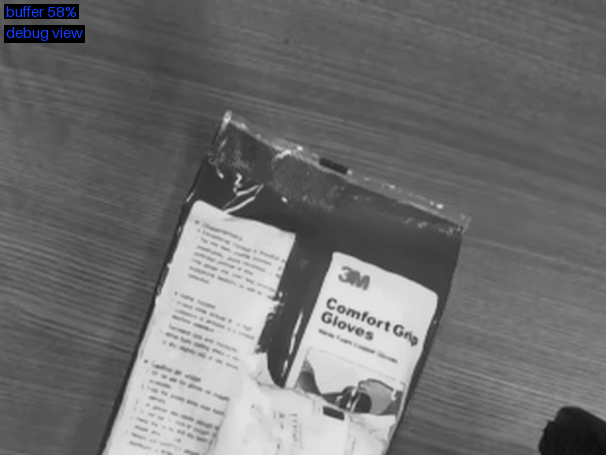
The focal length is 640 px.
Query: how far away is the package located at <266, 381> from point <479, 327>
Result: 126 mm
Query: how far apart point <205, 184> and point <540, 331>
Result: 191 mm
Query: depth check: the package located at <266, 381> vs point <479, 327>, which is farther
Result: Point <479, 327>
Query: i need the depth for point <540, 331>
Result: 352 mm
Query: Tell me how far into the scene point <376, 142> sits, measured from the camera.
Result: 340 mm
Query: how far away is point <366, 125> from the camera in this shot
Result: 339 mm
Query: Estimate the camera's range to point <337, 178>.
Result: 324 mm
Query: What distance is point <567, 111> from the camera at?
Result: 372 mm
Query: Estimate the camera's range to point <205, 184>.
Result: 302 mm
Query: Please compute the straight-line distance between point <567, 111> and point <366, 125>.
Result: 116 mm
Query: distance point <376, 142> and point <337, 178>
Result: 33 mm
